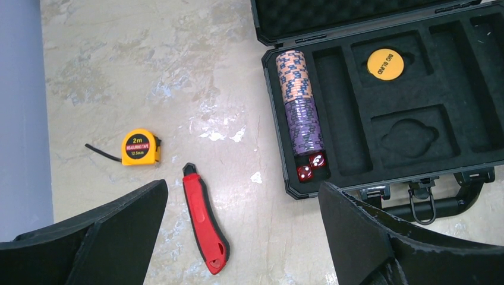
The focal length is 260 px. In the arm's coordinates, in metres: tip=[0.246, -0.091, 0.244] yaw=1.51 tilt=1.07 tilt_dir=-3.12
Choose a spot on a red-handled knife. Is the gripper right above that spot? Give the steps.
Red-handled knife: at (212, 243)
Going straight down, the gripper lands at: (272, 195)
Offset right in the picture ~ -0.081 m
Offset up in the picture ~ -0.065 m
Picture right, in the arm's axes = (cos(yaw), sin(yaw)) = (cos(1.51), sin(1.51)) = (0.061, 0.998)
Picture up, in the arm's axes = (-sin(yaw), cos(yaw)) = (-0.998, 0.061)
Move = offset right * picture right + offset up * picture up = -0.081 * (0.061, 0.998) + (-0.065) * (-0.998, 0.061) = (0.060, -0.085) m
Goal = tip + move = (0.246, -0.091) + (0.060, -0.085) = (0.306, -0.176) m
Length of the move = sqrt(0.060**2 + (-0.085)**2) = 0.104 m
Lined up (within 0.02 m)? 0.104 >= 0.02, so no
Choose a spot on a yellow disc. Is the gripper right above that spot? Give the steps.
Yellow disc: at (386, 62)
Going straight down, the gripper lands at: (272, 195)
Offset right in the picture ~ 0.160 m
Offset up in the picture ~ 0.179 m
Picture right, in the arm's axes = (cos(yaw), sin(yaw)) = (cos(1.51), sin(1.51)) = (0.061, 0.998)
Picture up, in the arm's axes = (-sin(yaw), cos(yaw)) = (-0.998, 0.061)
Move = offset right * picture right + offset up * picture up = 0.160 * (0.061, 0.998) + 0.179 * (-0.998, 0.061) = (-0.169, 0.171) m
Goal = tip + move = (0.246, -0.091) + (-0.169, 0.171) = (0.077, 0.080) m
Length of the move = sqrt((-0.169)**2 + 0.171**2) = 0.240 m
Lined up (within 0.02 m)? 0.240 >= 0.02, so no
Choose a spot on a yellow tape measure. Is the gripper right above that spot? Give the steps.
Yellow tape measure: at (141, 151)
Going straight down, the gripper lands at: (272, 195)
Offset right in the picture ~ -0.197 m
Offset up in the picture ~ 0.064 m
Picture right, in the arm's axes = (cos(yaw), sin(yaw)) = (cos(1.51), sin(1.51)) = (0.061, 0.998)
Picture up, in the arm's axes = (-sin(yaw), cos(yaw)) = (-0.998, 0.061)
Move = offset right * picture right + offset up * picture up = -0.197 * (0.061, 0.998) + 0.064 * (-0.998, 0.061) = (-0.076, -0.193) m
Goal = tip + move = (0.246, -0.091) + (-0.076, -0.193) = (0.170, -0.284) m
Length of the move = sqrt((-0.076)**2 + (-0.193)**2) = 0.207 m
Lined up (within 0.02 m)? 0.207 >= 0.02, so no
